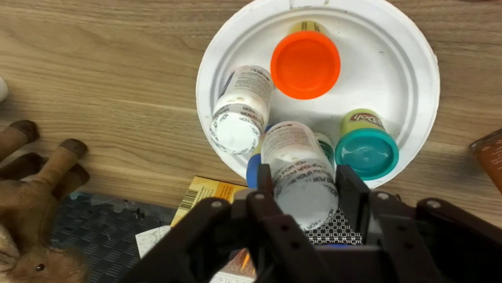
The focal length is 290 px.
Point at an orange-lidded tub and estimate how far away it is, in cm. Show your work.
Position in the image: (305, 65)
Opposite edges: (282, 92), (329, 38)
Span in the image = √((329 - 282)² + (92 - 38)²) = 72 px
True span ≈ 5.0 cm
Distance from the camera = focal length · true span / span in the image = 290 · 5.0 / 72 = 20.1 cm
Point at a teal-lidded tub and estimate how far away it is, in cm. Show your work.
Position in the image: (367, 153)
Opposite edges: (343, 119), (382, 176)
Span in the image = √((382 - 343)² + (176 - 119)²) = 69 px
True span ≈ 6.3 cm
Distance from the camera = focal length · true span / span in the image = 290 · 6.3 / 69 = 26.5 cm
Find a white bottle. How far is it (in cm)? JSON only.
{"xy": [245, 102], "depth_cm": 21.8}
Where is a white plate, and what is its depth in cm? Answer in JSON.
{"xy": [386, 83], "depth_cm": 25.7}
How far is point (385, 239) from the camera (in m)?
0.09
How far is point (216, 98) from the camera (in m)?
0.28
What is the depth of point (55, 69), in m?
0.32
